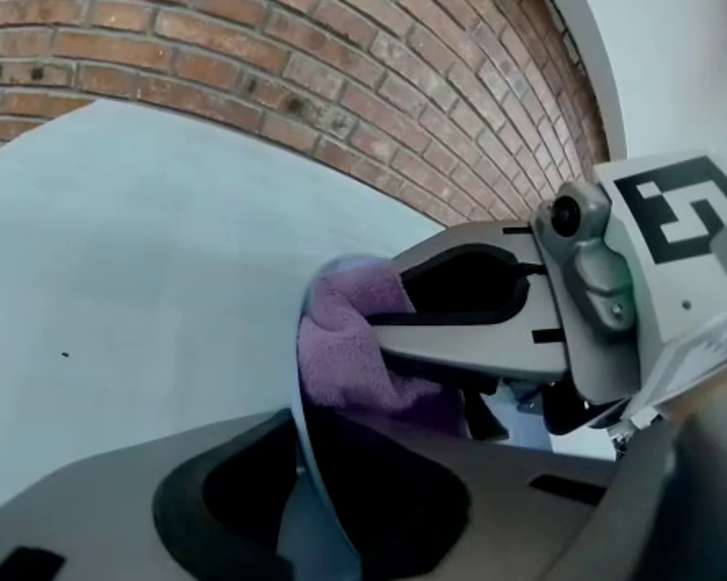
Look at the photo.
(1) Could you estimate how far the purple cloth at (352, 354) is from the camera? No need to be exact.
Solution: Around 11 cm.
(2) Range to the spot at (357, 207)? No need to be exact.
Solution: It's roughly 39 cm from the lens.
(3) Please verify whether the lens is less than 100 cm from the spot at (434, 200). Yes or no?
Solution: yes
(4) the depth at the spot at (215, 270)? No need to be exact.
Solution: Depth: 14 cm.
(5) The spot at (401, 321) further away than the spot at (144, 112)? Yes or no?
Solution: no
(6) Give the depth of the spot at (108, 95) relative to the camera. No need to be exact.
Solution: About 21 cm from the camera.
(7) Estimate depth: the spot at (421, 208). No need to be exact.
Solution: Roughly 68 cm.
(8) Q: distance between the purple cloth at (352, 354) and the spot at (108, 95)? No need to be exact.
Solution: About 55 cm apart.
